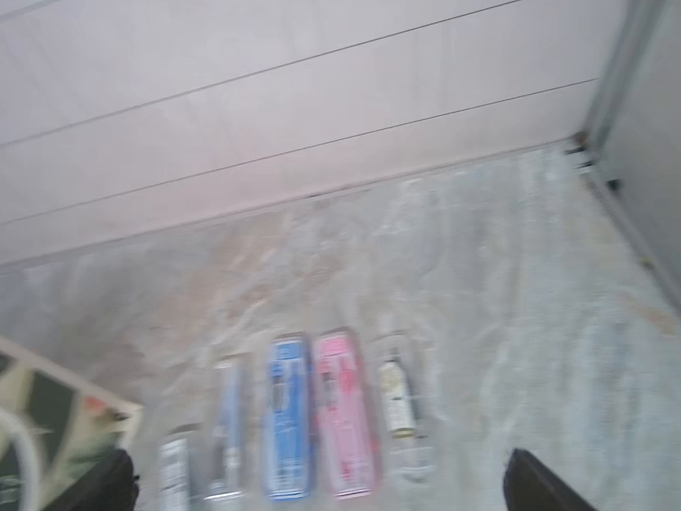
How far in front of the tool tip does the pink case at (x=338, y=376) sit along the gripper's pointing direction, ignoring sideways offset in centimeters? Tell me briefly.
Estimated 24.6 cm.
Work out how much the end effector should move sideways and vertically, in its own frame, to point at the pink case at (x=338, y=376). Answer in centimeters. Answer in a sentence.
It's 2.3 cm right and 21.4 cm down in the gripper's frame.
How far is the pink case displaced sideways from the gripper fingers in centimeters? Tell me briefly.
For the pink case: 2.3 cm right.
